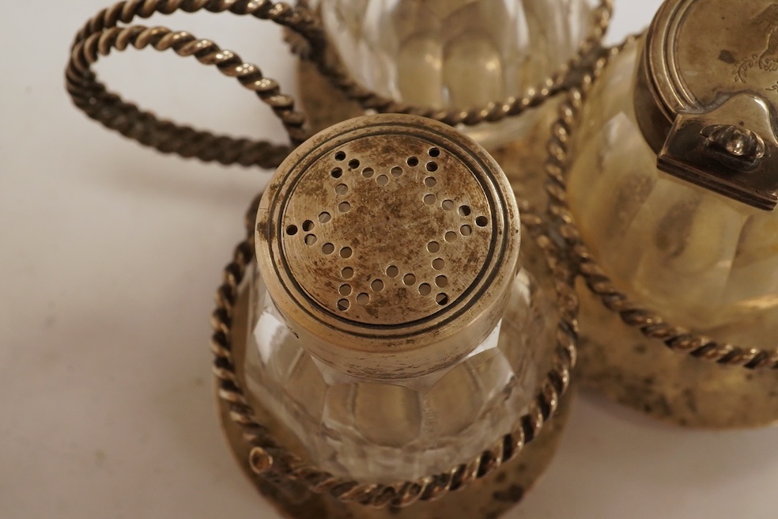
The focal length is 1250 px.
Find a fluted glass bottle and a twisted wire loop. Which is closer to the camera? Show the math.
Fluted glass bottle: at (394, 302), depth ≈ 16.1 cm
Twisted wire loop: at (398, 491), depth ≈ 18.8 cm
Comparison: 16.1 < 18.8
Closer to the camera: fluted glass bottle
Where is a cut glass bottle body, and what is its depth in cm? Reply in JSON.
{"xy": [400, 407], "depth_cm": 18.6}
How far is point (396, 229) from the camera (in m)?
0.163
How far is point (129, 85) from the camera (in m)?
0.251
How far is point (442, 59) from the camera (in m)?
0.223
